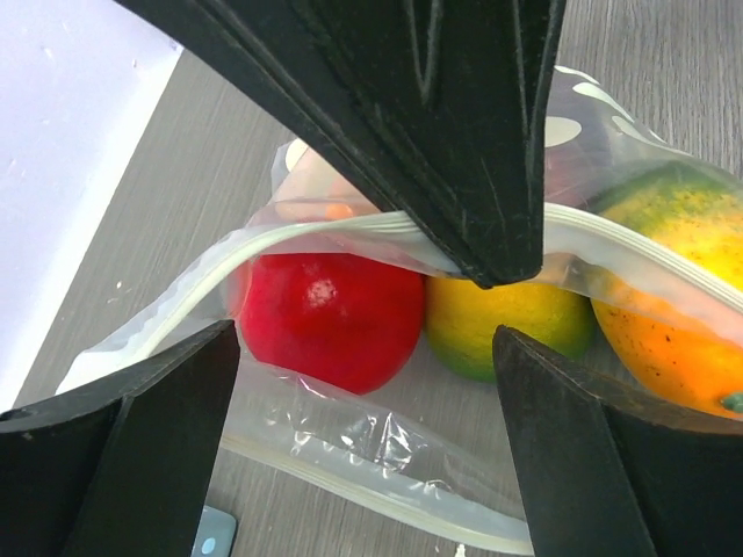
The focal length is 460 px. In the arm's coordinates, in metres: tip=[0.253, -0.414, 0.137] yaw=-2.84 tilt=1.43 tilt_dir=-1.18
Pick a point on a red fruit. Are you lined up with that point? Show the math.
Red fruit: pixel (331, 319)
Spot straight below the gripper: (364, 332)
Gap right in the image ≈ -0.023 m
Gap up in the image ≈ 0.014 m
Image right, in the arm's axes = (cos(yaw), sin(yaw)) = (cos(-2.84), sin(-2.84)) = (-0.955, -0.297)
Image up, in the arm's axes = (-sin(yaw), cos(yaw)) = (0.297, -0.955)
Move = gap right × image right + gap up × image up = -0.023 × (-0.955, -0.297) + 0.014 × (0.297, -0.955) = (0.026, -0.007) m
Goal = tip + move = (0.253, -0.414) + (0.026, -0.007) = (0.279, -0.421) m
Length of the move = √(0.026² + (-0.007)²) = 0.027 m
Lined up (within 0.02 m)? 0.027 ≥ 0.02, so no
